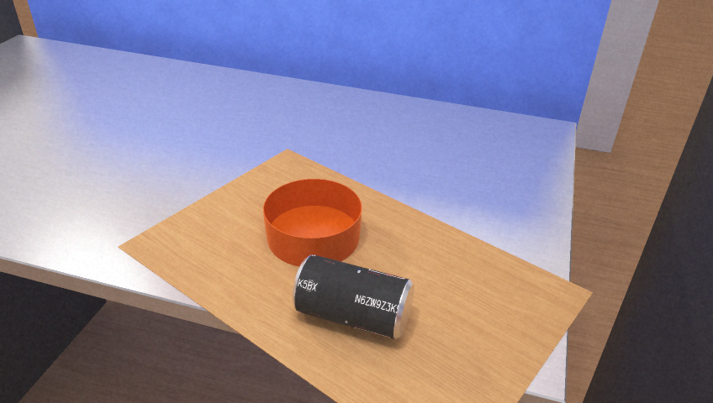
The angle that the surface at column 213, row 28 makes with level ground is 90 degrees.
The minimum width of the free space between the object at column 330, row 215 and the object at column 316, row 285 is 2.8 centimeters.
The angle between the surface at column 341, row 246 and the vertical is 3 degrees.
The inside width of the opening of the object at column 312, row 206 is 12.3 centimeters.
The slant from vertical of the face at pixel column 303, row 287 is 37 degrees.
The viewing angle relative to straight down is 53 degrees.
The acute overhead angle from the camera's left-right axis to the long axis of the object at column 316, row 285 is 19 degrees.
